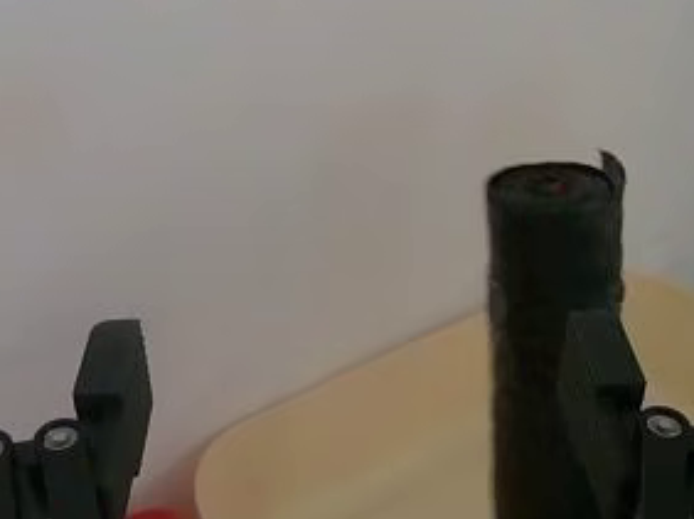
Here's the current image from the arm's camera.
Q: How far does the camera sit from the spot at pixel column 481, row 453, in centimeters?
A: ~58 centimetres
Q: How far does the camera sit from the spot at pixel column 114, row 402, in centimeters?
A: ~15 centimetres
Q: How far does the camera sit from the spot at pixel column 678, row 394, in centimeters?
A: ~63 centimetres
Q: How far does the camera sit from the spot at pixel column 658, row 392, in centimeters?
A: ~64 centimetres
Q: How far does the camera sit from the spot at pixel column 441, row 475, in centimeters?
A: ~56 centimetres
Q: How far does the camera sit from the spot at pixel column 375, row 271, in centimeters?
A: ~49 centimetres
